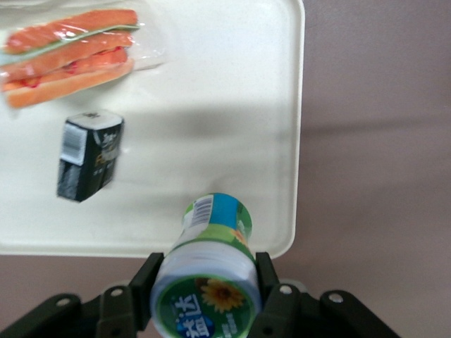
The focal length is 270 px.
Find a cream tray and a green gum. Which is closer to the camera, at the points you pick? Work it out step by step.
Cream tray: at (232, 126), depth ≈ 25.8 cm
Green gum: at (208, 275), depth ≈ 12.1 cm
Depths: 12.1 < 25.8
Answer: green gum
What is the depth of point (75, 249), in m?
0.326
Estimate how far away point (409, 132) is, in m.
0.249
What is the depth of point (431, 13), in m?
0.215
